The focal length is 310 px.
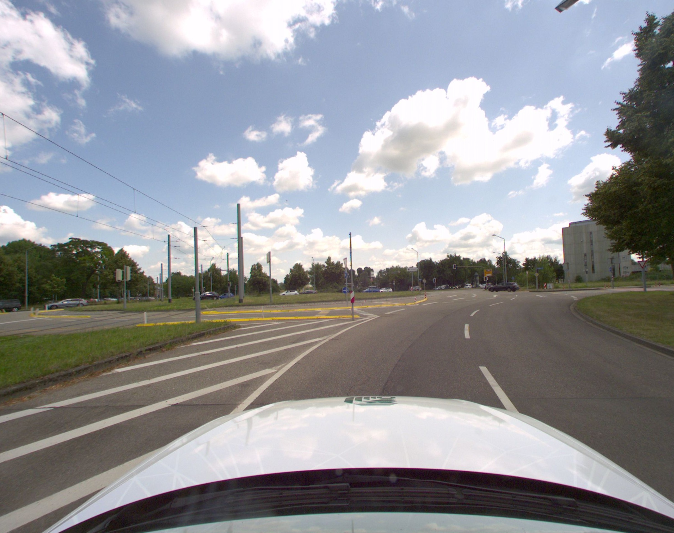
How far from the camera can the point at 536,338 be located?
7.89 m

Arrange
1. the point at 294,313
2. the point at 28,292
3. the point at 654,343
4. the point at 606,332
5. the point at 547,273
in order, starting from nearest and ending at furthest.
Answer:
the point at 654,343
the point at 606,332
the point at 294,313
the point at 547,273
the point at 28,292

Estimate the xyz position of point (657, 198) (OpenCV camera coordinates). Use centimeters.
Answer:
(1142, -239, 1016)

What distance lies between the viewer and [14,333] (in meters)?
14.0

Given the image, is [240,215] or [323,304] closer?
[323,304]

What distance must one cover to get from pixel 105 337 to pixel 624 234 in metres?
23.8

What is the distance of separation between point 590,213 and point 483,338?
30.2 ft

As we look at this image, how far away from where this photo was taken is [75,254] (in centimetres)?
7019

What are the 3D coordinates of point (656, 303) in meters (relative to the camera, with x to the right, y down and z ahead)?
(17.94, 2.03, 15.83)

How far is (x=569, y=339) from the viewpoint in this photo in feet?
25.5

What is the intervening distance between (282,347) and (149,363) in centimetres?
270

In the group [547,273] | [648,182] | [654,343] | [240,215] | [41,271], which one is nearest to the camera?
[654,343]

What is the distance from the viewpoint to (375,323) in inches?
474

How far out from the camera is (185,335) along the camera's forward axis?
883cm

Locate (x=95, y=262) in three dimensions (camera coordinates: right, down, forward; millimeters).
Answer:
(-49308, -606, 69906)

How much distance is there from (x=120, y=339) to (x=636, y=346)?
40.3 feet

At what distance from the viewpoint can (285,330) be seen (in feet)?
35.3

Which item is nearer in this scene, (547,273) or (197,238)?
(197,238)

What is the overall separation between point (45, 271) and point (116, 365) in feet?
270

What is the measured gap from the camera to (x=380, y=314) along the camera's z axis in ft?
49.9

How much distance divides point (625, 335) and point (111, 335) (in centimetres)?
1474

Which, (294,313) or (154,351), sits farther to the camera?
(294,313)

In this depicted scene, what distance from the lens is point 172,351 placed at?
25.4 feet
